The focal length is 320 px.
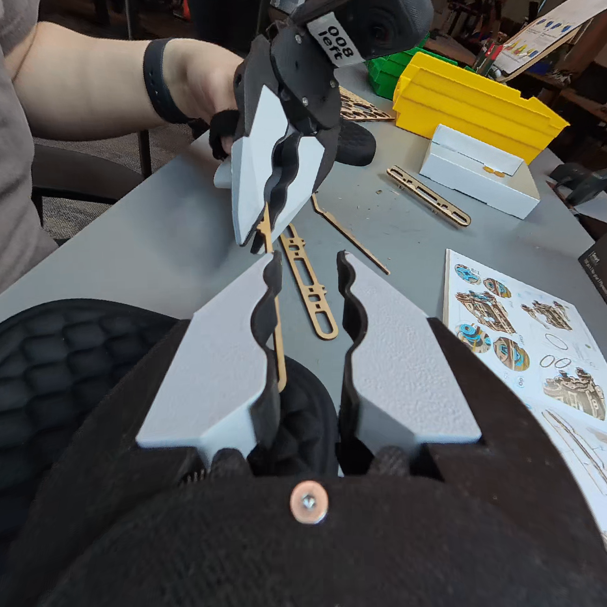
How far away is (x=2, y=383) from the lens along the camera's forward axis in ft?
0.479

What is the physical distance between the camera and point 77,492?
0.195ft

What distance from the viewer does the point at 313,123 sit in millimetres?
226

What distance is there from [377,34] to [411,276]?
0.618ft

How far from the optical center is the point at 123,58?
0.261 m

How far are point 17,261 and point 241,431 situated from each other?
0.766ft

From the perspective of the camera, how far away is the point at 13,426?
138 mm

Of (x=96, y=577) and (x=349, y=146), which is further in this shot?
(x=349, y=146)

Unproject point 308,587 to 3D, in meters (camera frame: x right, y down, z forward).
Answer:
(0.001, 0.037, 0.045)

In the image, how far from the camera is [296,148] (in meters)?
0.215

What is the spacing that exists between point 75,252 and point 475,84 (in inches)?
32.11

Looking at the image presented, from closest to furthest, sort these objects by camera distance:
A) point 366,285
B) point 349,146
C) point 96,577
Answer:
point 96,577, point 366,285, point 349,146

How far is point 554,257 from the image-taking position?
1.288 ft

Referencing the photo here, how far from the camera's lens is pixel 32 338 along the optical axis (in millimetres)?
160

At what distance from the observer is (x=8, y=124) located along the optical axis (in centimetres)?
19.9

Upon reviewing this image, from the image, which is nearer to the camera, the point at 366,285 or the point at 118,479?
the point at 118,479

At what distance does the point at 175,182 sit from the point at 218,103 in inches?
3.75

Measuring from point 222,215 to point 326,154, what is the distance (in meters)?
0.107

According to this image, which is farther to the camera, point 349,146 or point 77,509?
point 349,146

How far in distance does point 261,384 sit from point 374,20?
21.8 cm

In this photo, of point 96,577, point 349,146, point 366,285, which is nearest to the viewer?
point 96,577

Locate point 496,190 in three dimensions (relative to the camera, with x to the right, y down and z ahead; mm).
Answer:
(278, -166, 431)

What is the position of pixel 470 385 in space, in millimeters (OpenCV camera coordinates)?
(39, 18, 74)
